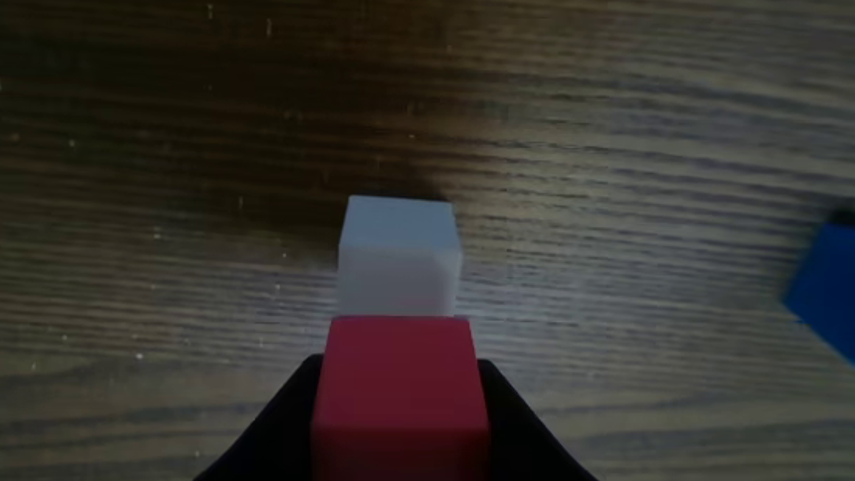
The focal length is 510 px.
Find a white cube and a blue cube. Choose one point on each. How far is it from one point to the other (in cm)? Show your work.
White cube: at (397, 252), depth: about 10.7 cm
Blue cube: at (851, 293), depth: about 11.9 cm
Gap across the image: about 10.9 cm
Depth gap = 11.9 - 10.7 = 1.2 cm
Straight-line distance = sqrt(gap across the image^2 + depth gap^2) = sqrt(10.9^2 + 1.2^2) = 11.0 cm
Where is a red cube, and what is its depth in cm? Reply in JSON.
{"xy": [400, 374], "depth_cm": 8.0}
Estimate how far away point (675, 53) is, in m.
0.113
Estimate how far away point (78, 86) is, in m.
0.116
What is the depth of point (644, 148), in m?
0.121
